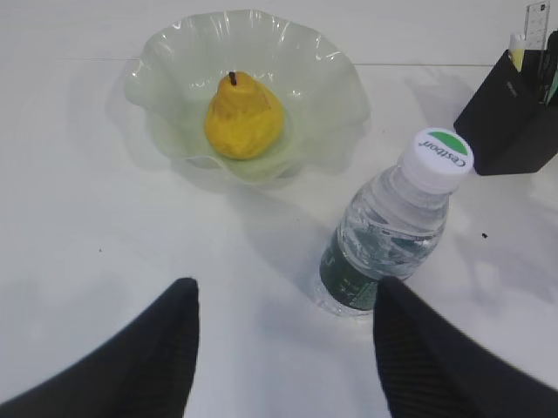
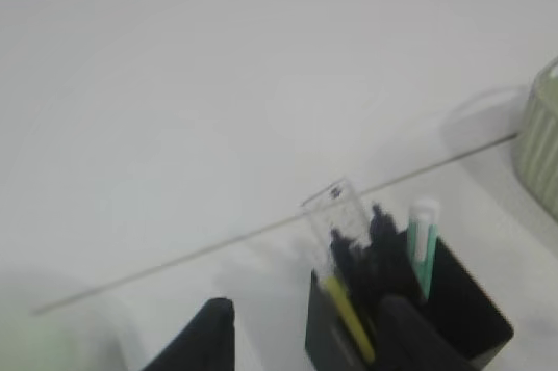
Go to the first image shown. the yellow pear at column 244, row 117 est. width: 0.072 m
